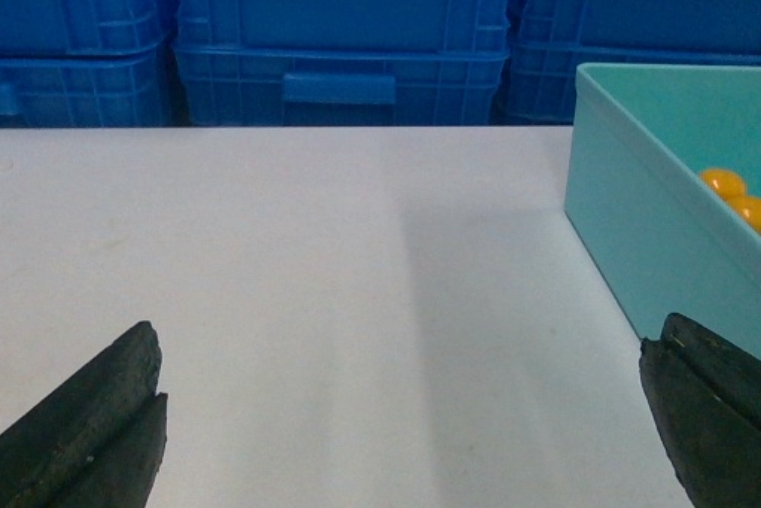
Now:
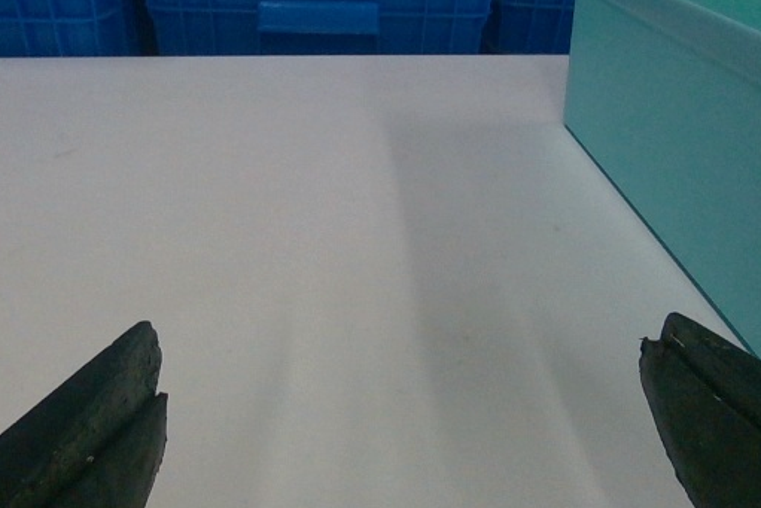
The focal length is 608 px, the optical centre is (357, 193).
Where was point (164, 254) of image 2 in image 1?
[205, 349]
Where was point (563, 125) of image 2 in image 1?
[563, 212]
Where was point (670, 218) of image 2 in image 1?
[653, 323]
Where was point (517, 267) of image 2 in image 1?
[515, 367]
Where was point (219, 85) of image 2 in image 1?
[248, 162]
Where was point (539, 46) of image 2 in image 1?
[546, 109]
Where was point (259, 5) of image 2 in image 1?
[284, 77]
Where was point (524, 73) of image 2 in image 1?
[531, 148]
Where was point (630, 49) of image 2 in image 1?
[620, 166]
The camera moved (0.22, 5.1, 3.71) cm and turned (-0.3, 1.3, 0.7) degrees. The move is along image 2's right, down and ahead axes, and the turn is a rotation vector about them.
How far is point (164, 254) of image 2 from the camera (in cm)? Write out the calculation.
In image 1: (205, 349)
Lens distortion: small
Without the rotation = (205, 349) rotated by (0.3, -1.3, -0.7) degrees = (192, 348)
Parallax in y = 348 - 254 = 94 px
Pixels from centre = 348 - 193 = 155 px
Depth = (focal length × move down - pixels from centre × move ahead) / parallax = (608 × 5.1 - 155 × 3.71) / 94 = (3100.8 - 575.05) / 94 = 2525.75 / 94 = 26.9 cm
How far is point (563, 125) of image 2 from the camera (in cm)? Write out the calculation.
In image 1: (563, 212)
Lens distortion: small
Without the rotation = (563, 212) rotated by (0.3, -1.3, -0.7) degrees = (548, 206)
Parallax in y = 206 - 125 = 81 px
Pixels from centre = 206 - 193 = 13 px
Depth = (focal length × move down - pixels from centre × move ahead) / parallax = (608 × 5.1 - 13 × 3.71) / 81 = (3100.8 - 48.23) / 81 = 3052.57 / 81 = 37.7 cm
